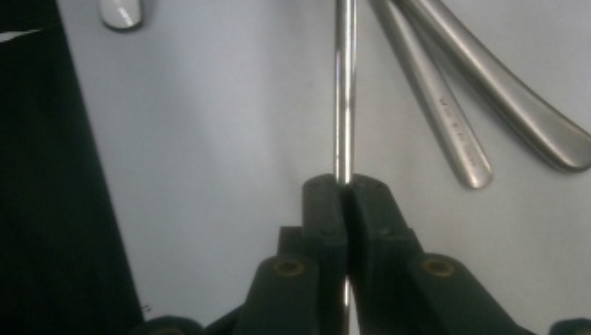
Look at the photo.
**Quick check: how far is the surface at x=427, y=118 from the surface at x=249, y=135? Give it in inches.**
about 2.8 in

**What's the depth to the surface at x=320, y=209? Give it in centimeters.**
about 8.7 cm

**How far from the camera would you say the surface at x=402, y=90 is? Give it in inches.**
about 6.0 in

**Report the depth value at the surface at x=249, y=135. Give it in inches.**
about 6.0 in

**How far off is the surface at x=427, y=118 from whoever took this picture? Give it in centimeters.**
about 15.1 cm

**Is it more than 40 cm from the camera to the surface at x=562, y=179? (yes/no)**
no

